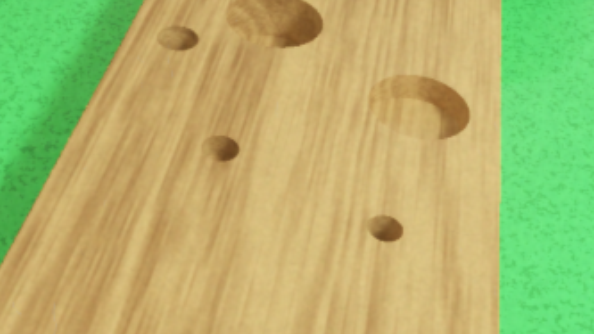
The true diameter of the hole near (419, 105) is 2.9 cm.
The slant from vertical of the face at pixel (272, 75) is 90°.
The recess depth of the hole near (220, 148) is 0.7 cm.
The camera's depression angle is 42°.
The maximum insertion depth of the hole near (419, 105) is 0.9 cm.
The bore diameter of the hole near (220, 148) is 1.0 cm.
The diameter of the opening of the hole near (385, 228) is 0.9 cm.
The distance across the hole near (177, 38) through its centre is 1.3 cm.
